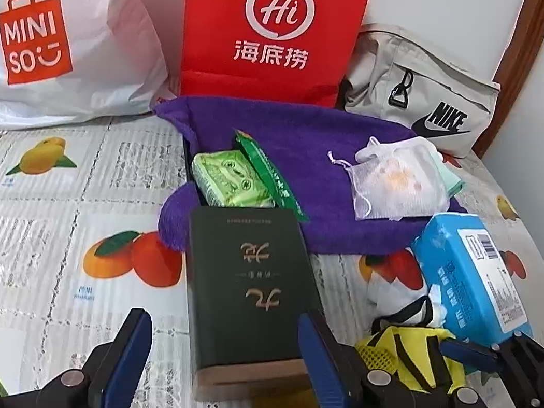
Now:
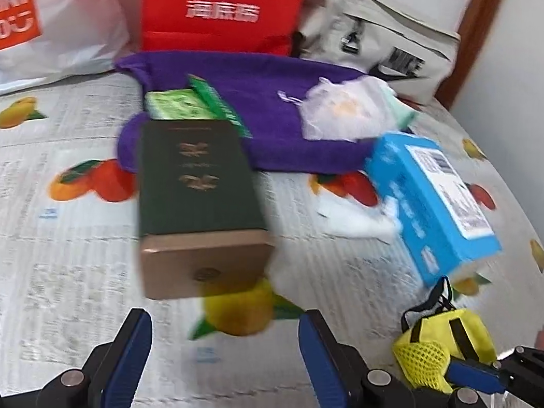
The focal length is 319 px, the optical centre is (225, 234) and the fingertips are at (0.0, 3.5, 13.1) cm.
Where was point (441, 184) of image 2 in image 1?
[487, 273]
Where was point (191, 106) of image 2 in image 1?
[241, 175]
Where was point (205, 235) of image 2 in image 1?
[269, 365]
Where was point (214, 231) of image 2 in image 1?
[278, 361]
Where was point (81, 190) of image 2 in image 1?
[119, 268]
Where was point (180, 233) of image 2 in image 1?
[244, 363]
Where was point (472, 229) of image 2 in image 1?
[510, 321]
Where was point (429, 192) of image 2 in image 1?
[476, 283]
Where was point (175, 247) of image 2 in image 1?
[242, 379]
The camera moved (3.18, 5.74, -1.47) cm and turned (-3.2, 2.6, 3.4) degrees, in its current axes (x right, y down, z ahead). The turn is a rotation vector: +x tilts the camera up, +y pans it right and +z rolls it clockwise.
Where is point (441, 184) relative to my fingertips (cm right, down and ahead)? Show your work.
Match in image 1: (487, 273)
Lens distortion: too large to triangulate
Depth by eye ~ 25.2 cm
Right of the camera ~ 20.8 cm
Down from the camera ~ -4.8 cm
From the fingertips = (right, down, depth) - fingertips = (20.8, -4.8, 25.2) - (0.0, 3.5, 13.1) = (20.8, -8.3, 12.1) cm
Would the fingertips close on that exact spot? no
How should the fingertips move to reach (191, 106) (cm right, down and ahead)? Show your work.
Match in image 1: (241, 175)
Lens distortion: too large to triangulate
Depth by eye ~ 29.6 cm
Right of the camera ~ -3.3 cm
Down from the camera ~ -12.7 cm
From the fingertips = (right, down, depth) - fingertips = (-3.3, -12.7, 29.6) - (0.0, 3.5, 13.1) = (-3.3, -16.2, 16.5) cm
Would the fingertips close on that exact spot? no
